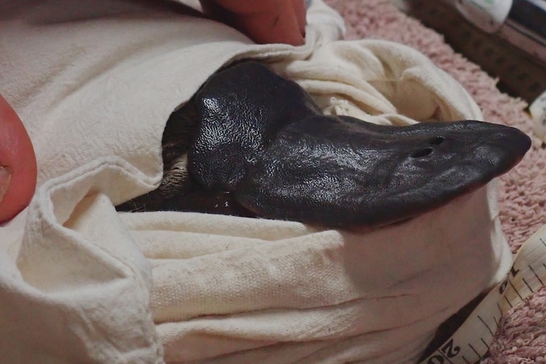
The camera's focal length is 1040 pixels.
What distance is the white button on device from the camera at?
13.0 inches

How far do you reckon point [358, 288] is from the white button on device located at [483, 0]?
5.5 inches

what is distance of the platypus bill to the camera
8.9 inches

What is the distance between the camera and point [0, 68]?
9.4 inches

